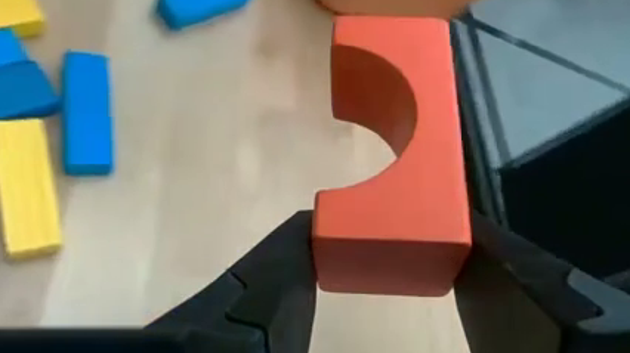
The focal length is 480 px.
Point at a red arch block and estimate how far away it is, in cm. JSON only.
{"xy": [392, 220], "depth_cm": 8.9}
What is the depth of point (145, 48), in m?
0.328
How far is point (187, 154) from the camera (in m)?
0.307
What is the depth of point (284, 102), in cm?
36.7
